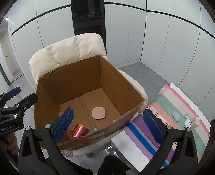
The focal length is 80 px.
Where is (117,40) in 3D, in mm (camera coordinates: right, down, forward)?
(131, -602, 1022)

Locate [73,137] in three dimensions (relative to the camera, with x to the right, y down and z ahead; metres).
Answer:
(-0.154, 0.234, 0.293)

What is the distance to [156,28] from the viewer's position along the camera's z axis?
2.854 ft

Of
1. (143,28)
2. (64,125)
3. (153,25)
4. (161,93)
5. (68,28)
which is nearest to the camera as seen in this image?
(64,125)

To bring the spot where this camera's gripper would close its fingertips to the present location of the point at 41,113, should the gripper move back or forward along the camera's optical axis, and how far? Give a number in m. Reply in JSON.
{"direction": "forward", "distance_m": 0.061}

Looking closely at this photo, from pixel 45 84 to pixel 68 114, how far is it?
29.7 cm

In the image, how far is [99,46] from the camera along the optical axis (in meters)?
0.480

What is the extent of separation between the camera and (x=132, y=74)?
4.090 ft

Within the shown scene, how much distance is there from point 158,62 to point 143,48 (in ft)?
1.309

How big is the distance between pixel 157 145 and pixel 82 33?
42.57 inches

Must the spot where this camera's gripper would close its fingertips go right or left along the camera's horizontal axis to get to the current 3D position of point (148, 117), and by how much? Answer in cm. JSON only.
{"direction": "right", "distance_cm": 4.9}

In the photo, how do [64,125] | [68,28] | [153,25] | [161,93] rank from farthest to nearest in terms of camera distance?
1. [153,25]
2. [68,28]
3. [161,93]
4. [64,125]

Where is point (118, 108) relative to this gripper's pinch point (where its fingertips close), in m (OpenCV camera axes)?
(0.049, 0.079, 0.256)

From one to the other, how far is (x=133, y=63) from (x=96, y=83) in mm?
1222

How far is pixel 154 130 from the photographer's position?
69 mm

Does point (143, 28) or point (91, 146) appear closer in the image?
point (91, 146)

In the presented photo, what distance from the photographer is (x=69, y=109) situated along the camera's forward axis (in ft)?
0.312

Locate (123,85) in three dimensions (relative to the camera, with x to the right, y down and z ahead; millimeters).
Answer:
(51, 3, 273)

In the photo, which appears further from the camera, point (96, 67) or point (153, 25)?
point (153, 25)

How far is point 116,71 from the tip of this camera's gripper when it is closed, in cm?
17.3

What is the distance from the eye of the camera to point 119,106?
358 mm

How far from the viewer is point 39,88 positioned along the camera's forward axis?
0.235m

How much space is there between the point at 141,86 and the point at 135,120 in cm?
15.6

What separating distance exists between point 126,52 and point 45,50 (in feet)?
3.776

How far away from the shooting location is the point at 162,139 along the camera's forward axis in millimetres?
52

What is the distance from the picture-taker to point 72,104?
0.412 m
